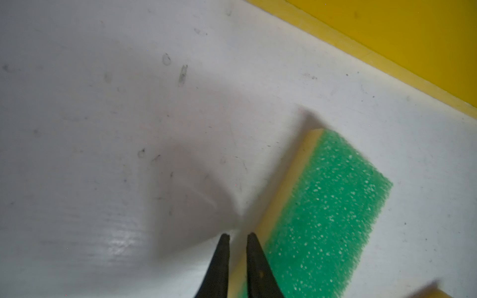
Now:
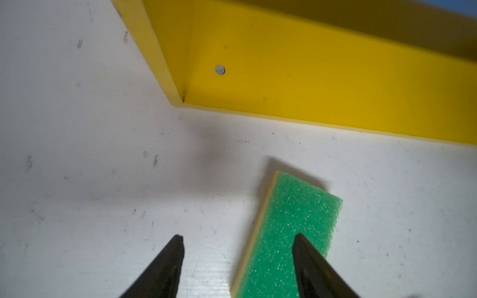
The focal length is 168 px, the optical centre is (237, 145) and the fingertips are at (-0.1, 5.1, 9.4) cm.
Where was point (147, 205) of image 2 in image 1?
[164, 145]
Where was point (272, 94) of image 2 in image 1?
[366, 12]
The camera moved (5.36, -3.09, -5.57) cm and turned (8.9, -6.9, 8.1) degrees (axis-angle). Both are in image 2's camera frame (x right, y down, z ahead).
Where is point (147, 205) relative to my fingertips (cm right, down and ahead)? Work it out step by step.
Match in image 1: (164, 145)
Lens distortion: small
Without the rotation = (164, 145) rotated by (-8.9, 6.9, -8.1) degrees = (188, 179)
Disparity in x = 188 - 147 = 41 px
Pixels from centre = 188 - 237 = -49 px
Depth = (focal length * move right - pixels from centre * move ahead) / disparity = (168 * 5.36 - (-49) * (-5.57)) / 41 = (900.48 - 272.93) / 41 = 627.55 / 41 = 15.3 cm
Right of the camera ≈ -8.2 cm
Down from the camera ≈ 5.1 cm
Offset = (right, down, depth) - fingertips = (-8.2, 5.1, 15.3) - (-0.1, 5.1, 9.4) = (-8.1, 0.0, 5.9) cm
Between the fingers? no
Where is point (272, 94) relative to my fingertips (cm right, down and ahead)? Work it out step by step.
Match in image 1: (366, 12)
Lens distortion: small
Without the rotation = (366, 12) rotated by (-8.9, 6.9, -8.1) degrees = (365, 23)
Disparity in x = 365 - 272 = 93 px
Pixels from centre = 365 - 237 = 128 px
Depth = (focal length * move right - pixels from centre * move ahead) / disparity = (168 * 5.36 - 128 * (-5.57)) / 93 = (900.48 - (-712.96)) / 93 = 1613.44 / 93 = 17.3 cm
Right of the camera ≈ 3.6 cm
Down from the camera ≈ -4.9 cm
Offset = (right, down, depth) - fingertips = (3.6, -4.9, 17.3) - (-0.1, 5.1, 9.4) = (3.7, -10.0, 7.9) cm
Between the fingers? no
